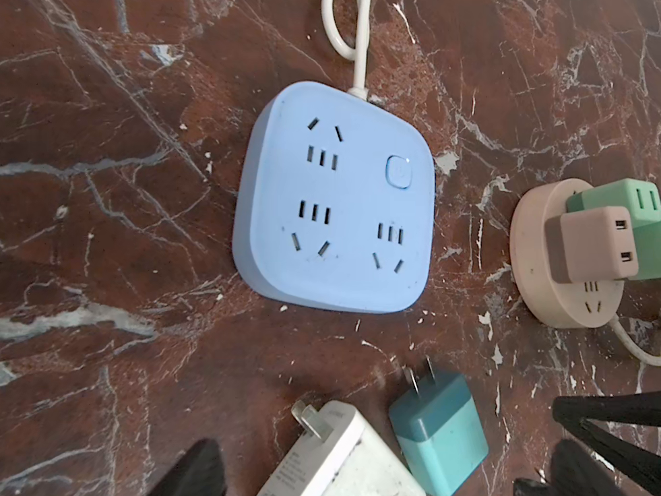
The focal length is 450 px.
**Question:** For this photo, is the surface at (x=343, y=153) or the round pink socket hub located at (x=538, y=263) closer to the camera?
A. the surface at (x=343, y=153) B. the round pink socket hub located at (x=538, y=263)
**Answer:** A.

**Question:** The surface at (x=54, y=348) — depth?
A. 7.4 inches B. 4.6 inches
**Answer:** A.

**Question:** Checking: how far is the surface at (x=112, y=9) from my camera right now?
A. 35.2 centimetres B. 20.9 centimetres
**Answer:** B.

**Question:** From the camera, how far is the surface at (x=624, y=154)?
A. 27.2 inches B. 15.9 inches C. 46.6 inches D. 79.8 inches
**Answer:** B.

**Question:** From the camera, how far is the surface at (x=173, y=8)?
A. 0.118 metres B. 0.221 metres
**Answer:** B.

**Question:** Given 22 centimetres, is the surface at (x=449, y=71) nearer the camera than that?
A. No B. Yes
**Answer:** A.

